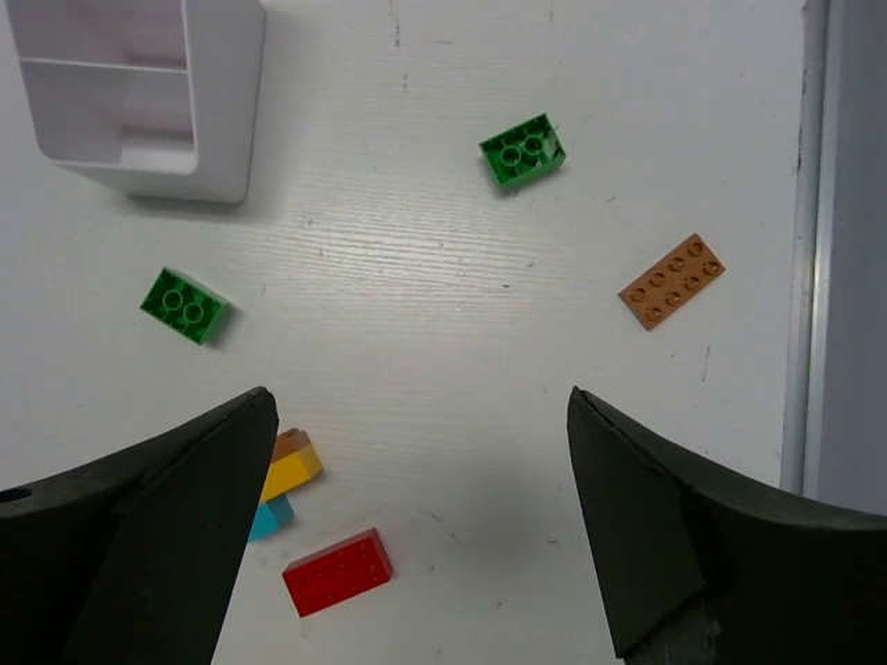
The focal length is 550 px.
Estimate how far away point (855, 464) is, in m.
0.35
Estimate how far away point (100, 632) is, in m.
0.08
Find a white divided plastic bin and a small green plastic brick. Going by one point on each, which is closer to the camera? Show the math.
White divided plastic bin: at (143, 86), depth ≈ 30.3 cm
Small green plastic brick: at (524, 153), depth ≈ 34.5 cm
Compare the depths: 30.3 < 34.5
Closer: white divided plastic bin
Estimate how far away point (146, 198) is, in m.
0.38
